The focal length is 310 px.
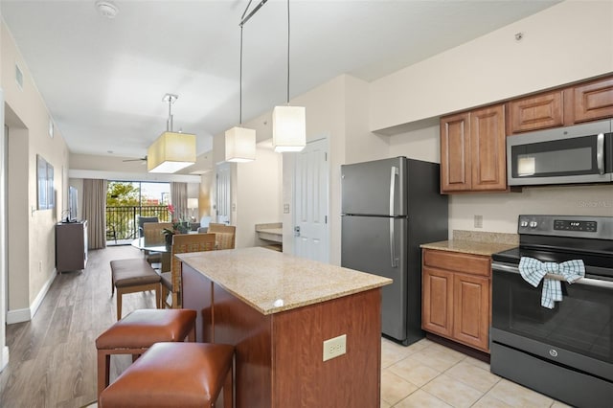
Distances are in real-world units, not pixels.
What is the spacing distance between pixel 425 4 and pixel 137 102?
3.92 m

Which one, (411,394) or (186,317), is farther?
(411,394)

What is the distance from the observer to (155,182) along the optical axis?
1075 centimetres

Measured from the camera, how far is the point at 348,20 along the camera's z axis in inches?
99.0

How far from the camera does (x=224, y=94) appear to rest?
413 cm

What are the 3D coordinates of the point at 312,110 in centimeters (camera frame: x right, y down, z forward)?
(8, -118, 397)

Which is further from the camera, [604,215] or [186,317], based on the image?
[604,215]

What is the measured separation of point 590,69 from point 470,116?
84 cm

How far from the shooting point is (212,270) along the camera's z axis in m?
1.87

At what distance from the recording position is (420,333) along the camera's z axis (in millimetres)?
3027

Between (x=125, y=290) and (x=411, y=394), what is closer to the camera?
(x=411, y=394)

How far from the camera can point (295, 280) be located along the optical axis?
1624mm

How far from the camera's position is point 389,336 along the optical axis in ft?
10.0

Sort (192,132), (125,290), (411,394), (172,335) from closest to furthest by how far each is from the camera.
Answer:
(172,335), (411,394), (125,290), (192,132)

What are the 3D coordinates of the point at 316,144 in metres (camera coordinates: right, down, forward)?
(0.12, -0.74, 3.89)

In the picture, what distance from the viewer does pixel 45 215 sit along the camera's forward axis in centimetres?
469

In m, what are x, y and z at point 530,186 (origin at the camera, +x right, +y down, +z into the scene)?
(1.86, -0.15, 2.61)

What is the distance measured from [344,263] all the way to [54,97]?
175 inches

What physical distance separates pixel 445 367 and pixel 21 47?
4.66 meters

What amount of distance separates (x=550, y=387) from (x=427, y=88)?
2.64 meters

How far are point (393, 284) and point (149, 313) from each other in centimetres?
204

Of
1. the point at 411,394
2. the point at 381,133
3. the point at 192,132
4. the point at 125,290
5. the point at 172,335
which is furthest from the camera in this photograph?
the point at 192,132

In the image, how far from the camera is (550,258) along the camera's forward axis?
2180 millimetres
